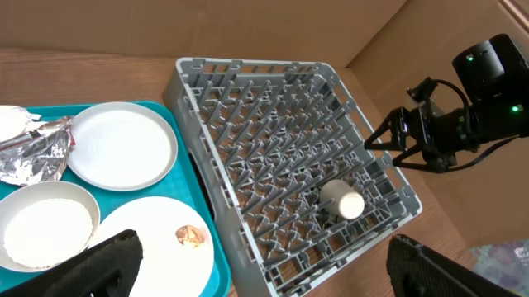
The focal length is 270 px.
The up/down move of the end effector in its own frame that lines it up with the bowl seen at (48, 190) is 14.8cm down.
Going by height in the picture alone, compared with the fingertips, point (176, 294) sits lower.
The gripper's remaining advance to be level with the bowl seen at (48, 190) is 24.4cm.
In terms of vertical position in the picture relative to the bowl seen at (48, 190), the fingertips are further down.
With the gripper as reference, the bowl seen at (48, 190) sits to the left.
